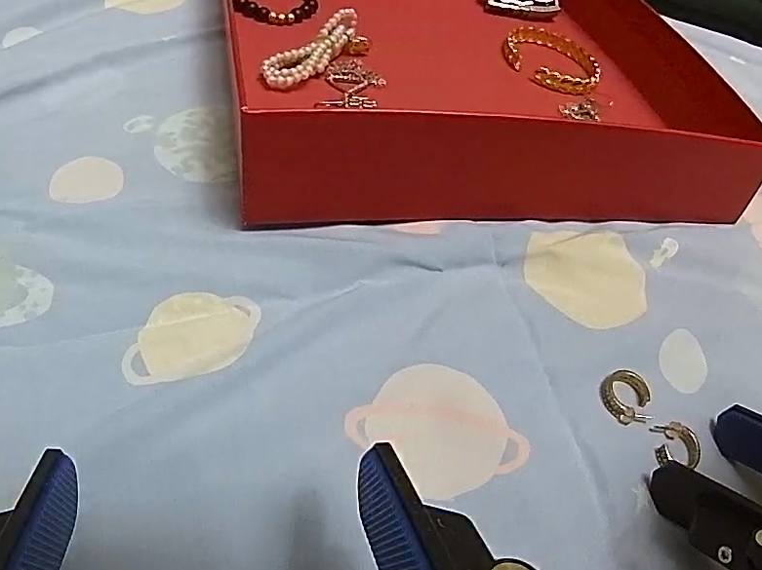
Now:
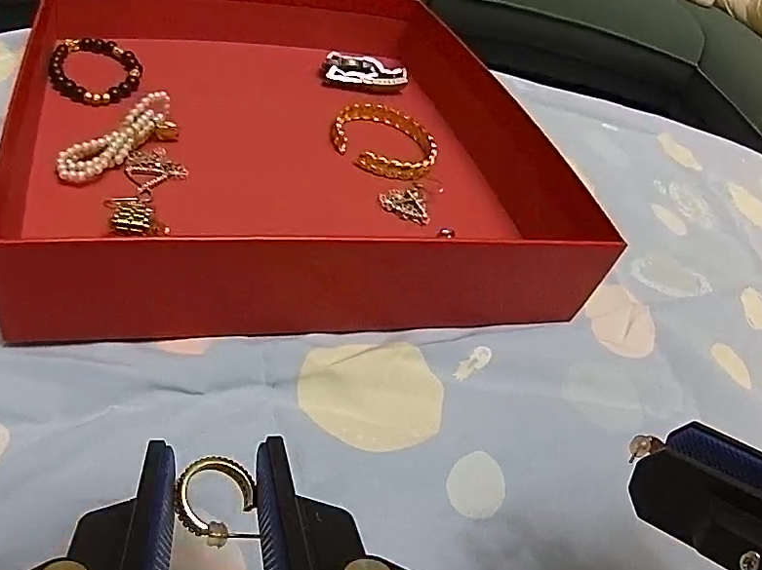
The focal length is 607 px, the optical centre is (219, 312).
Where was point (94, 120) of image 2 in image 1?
[282, 37]
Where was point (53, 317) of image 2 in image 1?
[299, 195]
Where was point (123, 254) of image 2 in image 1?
[379, 127]
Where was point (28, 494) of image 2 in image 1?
[289, 364]
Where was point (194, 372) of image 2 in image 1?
[431, 251]
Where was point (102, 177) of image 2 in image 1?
[307, 84]
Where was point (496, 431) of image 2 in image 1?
[691, 313]
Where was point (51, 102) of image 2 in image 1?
[236, 22]
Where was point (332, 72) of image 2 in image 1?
out of view
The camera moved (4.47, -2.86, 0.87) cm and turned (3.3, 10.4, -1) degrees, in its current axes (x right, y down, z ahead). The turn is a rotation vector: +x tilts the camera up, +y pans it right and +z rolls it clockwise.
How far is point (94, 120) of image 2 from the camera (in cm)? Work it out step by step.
Match in image 1: (282, 37)
Lens distortion: too large to triangulate
Depth ≈ 28.8 cm
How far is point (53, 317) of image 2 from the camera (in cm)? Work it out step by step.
Match in image 1: (299, 195)
Lens distortion: small
With the camera's turn undone = (299, 195) rotated by (-3.3, -10.4, 1) degrees = (190, 232)
Parallax in x = 190 - 53 = 137 px
Pixels from centre = 190 - 219 = -29 px
Depth = (focal length · move right - pixels from centre · move ahead) / parallax = (607 · 4.47 - (-29) · 0.87) / 137 = (2713.29 - (-25.23)) / 137 = 2738.52 / 137 = 20.0 cm
